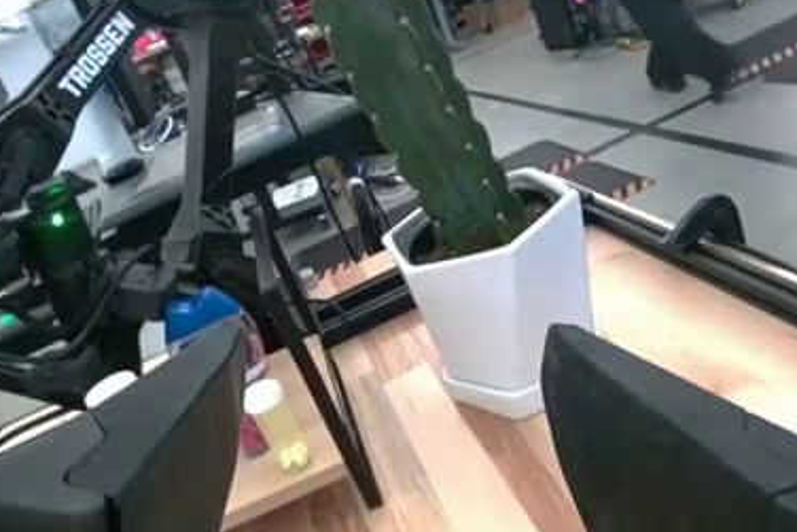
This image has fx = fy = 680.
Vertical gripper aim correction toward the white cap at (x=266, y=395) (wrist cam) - Down.
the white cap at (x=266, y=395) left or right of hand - Left.
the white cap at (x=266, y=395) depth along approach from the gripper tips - 29 cm.
